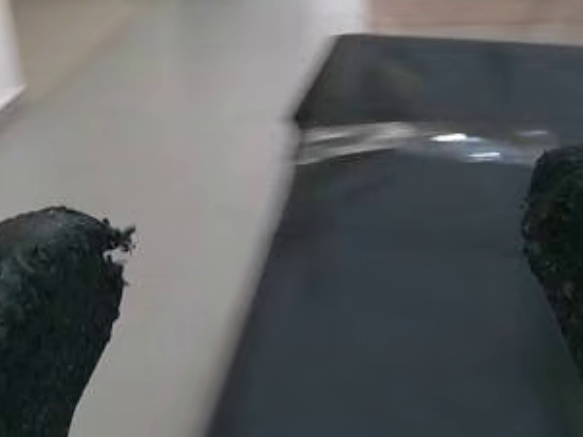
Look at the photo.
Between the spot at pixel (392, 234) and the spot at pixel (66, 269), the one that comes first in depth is the spot at pixel (66, 269).
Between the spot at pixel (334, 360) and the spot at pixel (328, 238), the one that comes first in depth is the spot at pixel (334, 360).
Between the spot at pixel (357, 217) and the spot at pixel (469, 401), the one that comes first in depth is the spot at pixel (469, 401).
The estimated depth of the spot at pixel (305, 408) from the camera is 33.6 cm.
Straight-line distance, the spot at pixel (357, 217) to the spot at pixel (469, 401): 15.2 cm.
